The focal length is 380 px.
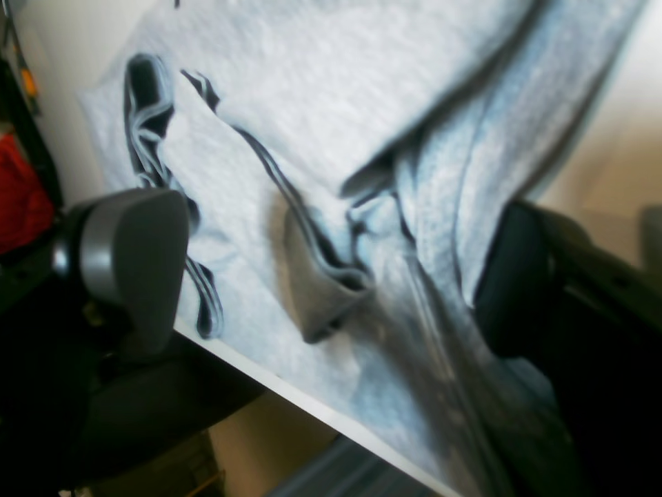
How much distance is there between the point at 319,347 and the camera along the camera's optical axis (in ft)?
0.634

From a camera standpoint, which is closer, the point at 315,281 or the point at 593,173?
the point at 593,173

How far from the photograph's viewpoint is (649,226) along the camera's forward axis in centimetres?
8.4

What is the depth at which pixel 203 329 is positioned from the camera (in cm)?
27.6

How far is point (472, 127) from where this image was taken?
9.4 cm

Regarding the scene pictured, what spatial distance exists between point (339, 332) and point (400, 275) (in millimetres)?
71

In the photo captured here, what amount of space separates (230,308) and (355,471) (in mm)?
169

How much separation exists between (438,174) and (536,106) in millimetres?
27

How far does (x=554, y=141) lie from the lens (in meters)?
0.092

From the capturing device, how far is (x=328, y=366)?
0.631 ft

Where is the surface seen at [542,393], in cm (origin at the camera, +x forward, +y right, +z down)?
(9.4, 5.2, 3.6)

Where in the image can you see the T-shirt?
(329, 103)

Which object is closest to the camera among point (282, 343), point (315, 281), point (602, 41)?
point (602, 41)

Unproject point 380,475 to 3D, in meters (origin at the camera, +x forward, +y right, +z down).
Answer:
(0.294, 0.039, 0.176)

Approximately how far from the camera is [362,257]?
0.487 feet

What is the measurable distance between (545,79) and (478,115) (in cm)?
1.6

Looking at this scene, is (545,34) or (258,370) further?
(258,370)

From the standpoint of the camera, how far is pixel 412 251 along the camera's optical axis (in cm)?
10.8
